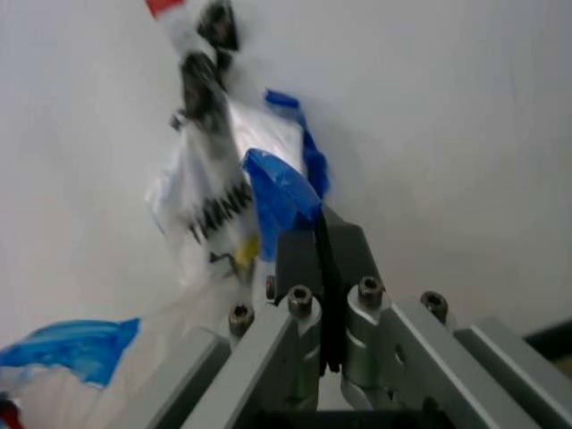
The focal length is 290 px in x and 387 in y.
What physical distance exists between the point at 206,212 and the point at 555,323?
59.9 cm

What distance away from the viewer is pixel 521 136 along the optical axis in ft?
1.34

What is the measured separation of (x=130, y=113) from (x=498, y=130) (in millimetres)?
552

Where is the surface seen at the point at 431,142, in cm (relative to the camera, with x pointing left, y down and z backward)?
(-21.6, -7.9, -42.4)

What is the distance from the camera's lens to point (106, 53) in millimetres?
437

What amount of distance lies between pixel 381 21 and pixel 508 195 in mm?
275

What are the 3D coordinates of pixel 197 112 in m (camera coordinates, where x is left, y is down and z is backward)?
(0.121, -0.108, -0.406)

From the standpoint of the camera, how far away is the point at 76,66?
449mm

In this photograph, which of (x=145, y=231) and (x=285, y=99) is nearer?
(x=285, y=99)

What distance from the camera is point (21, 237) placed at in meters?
0.56

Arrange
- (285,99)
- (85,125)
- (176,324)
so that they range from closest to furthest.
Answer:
1. (285,99)
2. (85,125)
3. (176,324)

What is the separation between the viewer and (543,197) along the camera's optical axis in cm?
42.8

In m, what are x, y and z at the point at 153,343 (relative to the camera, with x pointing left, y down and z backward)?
(0.272, 0.201, -0.600)

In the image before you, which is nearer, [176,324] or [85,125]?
[85,125]

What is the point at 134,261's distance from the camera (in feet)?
1.79

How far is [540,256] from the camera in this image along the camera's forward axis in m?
0.46

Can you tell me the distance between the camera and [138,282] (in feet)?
1.83

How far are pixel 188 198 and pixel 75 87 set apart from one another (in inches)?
8.79

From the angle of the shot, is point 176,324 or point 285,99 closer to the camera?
point 285,99

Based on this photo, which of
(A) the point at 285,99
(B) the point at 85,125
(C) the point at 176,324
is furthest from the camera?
(C) the point at 176,324

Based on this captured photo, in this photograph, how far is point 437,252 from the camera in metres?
0.47

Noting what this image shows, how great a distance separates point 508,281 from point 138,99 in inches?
25.11

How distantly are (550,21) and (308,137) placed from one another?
0.32m
